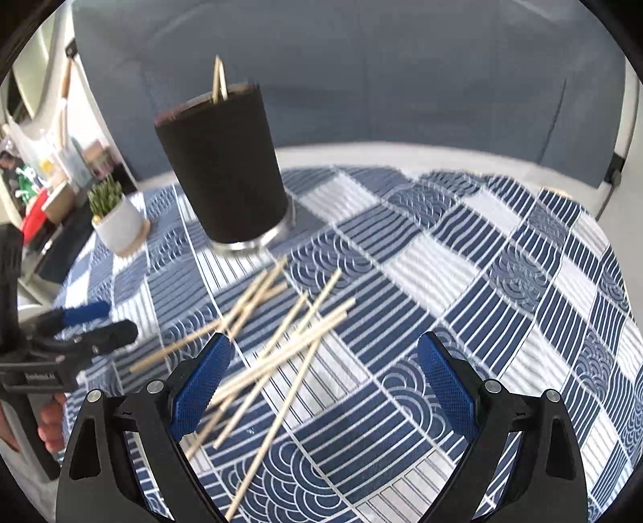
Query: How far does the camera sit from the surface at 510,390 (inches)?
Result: 5.5 in.
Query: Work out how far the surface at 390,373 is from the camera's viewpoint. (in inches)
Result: 6.7 in.
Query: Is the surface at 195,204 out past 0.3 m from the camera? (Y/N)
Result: N.
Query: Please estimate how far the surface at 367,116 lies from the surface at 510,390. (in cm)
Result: 40.2 cm.
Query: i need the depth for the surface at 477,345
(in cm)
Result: 16.9 cm.
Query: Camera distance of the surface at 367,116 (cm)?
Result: 33.5 cm.
